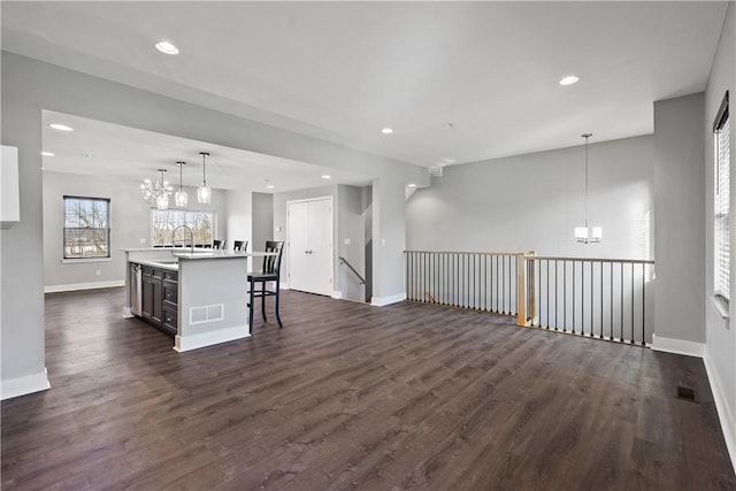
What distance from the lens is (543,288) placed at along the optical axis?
21.9ft

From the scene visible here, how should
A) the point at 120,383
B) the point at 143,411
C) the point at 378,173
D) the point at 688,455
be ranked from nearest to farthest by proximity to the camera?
the point at 688,455 < the point at 143,411 < the point at 120,383 < the point at 378,173

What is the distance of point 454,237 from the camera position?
7.60m

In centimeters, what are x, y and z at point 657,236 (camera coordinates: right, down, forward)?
(331, -11, 382)

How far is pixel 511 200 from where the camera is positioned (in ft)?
22.2

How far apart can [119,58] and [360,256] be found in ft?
18.7

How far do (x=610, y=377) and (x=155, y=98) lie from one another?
17.5 ft

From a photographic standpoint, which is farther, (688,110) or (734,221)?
(688,110)

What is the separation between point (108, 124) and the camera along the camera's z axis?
332 cm

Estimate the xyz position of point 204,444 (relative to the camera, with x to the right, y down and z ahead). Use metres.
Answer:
(-1.04, 1.26, 2.12)

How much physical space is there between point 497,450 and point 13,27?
4.41m

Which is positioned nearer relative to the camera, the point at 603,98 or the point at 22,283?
the point at 22,283

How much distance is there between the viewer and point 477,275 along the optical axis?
7.45 meters

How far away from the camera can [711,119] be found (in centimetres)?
317

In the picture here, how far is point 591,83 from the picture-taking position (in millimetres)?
3357

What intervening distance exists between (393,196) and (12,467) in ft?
19.4

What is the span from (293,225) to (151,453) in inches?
259

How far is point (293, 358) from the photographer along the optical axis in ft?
12.0

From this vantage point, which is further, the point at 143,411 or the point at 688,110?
the point at 688,110

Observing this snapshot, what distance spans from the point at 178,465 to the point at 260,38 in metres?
2.95

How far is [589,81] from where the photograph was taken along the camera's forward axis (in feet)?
10.8

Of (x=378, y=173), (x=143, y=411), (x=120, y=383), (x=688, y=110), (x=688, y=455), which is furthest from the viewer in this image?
(x=378, y=173)

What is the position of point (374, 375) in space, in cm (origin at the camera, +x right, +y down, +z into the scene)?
(6, 124, 320)
